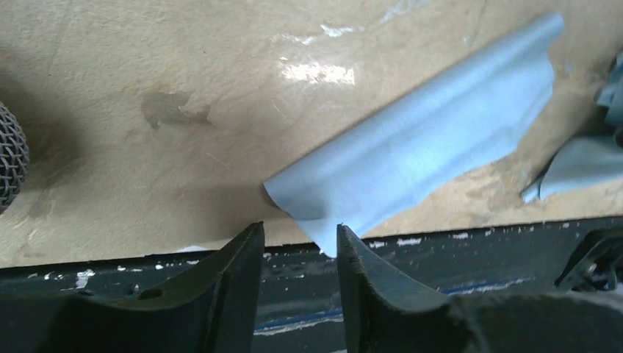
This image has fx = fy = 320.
Find the depth of the surface at (213, 58).
4.0 inches
Checking: how far is the surface at (325, 201) from my camera right now?
6.1 inches
What's the depth to the light blue cloth at (433, 143)?
6.0 inches
